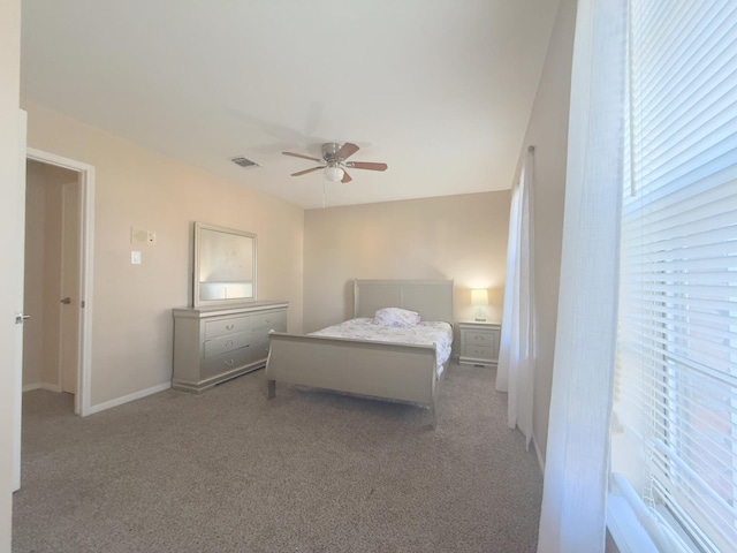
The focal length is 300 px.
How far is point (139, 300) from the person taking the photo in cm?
303

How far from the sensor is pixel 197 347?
3146mm

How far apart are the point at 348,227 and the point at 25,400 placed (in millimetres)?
4355

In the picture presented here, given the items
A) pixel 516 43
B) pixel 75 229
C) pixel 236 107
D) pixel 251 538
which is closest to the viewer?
pixel 251 538

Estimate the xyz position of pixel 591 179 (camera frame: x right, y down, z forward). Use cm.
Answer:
(64, -28, 85)

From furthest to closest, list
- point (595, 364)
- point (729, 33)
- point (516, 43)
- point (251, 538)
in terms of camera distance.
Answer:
point (516, 43), point (251, 538), point (595, 364), point (729, 33)

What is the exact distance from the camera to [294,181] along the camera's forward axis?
404 cm

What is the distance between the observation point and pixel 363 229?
5.16 metres

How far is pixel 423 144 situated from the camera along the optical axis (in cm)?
292

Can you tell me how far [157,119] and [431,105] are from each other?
7.53ft

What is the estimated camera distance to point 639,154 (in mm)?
887

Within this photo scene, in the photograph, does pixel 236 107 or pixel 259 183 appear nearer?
pixel 236 107

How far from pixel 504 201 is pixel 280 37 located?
3.69 m

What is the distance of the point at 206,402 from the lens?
2895mm

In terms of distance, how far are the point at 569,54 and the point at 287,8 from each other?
139cm

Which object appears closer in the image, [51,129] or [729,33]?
[729,33]

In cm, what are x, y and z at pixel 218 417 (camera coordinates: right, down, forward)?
(-131, 123, 257)

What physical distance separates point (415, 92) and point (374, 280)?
3156mm

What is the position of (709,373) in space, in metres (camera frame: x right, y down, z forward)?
(0.74, 0.21, 0.64)

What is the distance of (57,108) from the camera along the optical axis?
240cm

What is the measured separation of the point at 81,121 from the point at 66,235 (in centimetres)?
132

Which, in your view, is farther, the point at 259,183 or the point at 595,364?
the point at 259,183

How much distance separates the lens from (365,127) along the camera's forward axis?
260 cm
